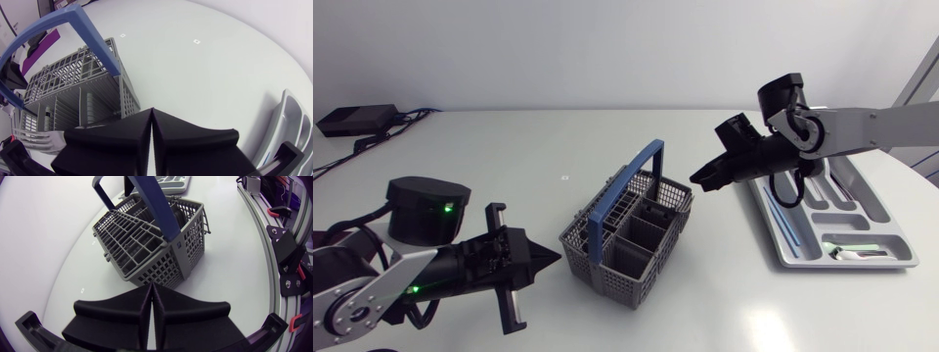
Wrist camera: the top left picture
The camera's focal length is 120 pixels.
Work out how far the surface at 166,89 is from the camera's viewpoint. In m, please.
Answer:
0.259
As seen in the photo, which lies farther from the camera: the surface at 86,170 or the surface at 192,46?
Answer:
surface at 192,46
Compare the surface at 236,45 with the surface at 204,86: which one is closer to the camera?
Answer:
surface at 204,86
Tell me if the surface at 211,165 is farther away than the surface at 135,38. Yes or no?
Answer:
no
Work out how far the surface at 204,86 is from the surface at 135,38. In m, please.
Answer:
0.247
